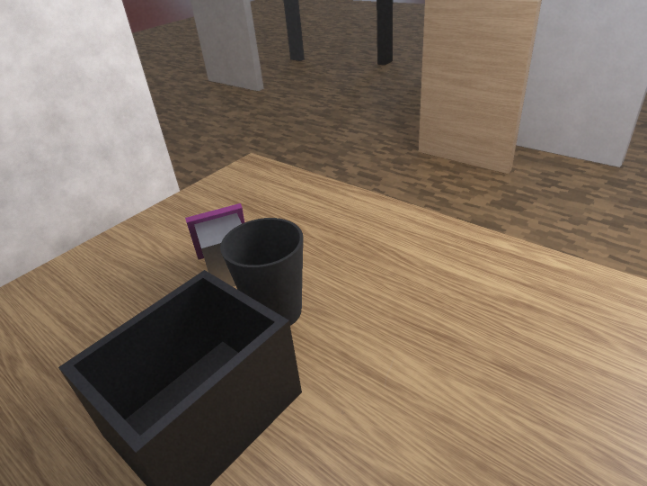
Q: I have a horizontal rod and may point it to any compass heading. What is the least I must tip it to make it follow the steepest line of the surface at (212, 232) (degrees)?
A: Around 0 degrees
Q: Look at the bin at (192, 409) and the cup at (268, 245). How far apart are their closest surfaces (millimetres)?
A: Around 18mm
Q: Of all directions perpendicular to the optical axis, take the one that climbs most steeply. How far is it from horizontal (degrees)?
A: Around 54 degrees
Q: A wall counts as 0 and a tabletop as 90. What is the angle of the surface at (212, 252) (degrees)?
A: Around 0 degrees
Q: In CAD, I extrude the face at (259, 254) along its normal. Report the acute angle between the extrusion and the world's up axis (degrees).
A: Around 82 degrees
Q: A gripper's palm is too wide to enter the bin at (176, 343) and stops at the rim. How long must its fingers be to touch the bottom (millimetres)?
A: Around 82mm
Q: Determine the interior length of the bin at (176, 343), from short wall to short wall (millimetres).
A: Around 118mm
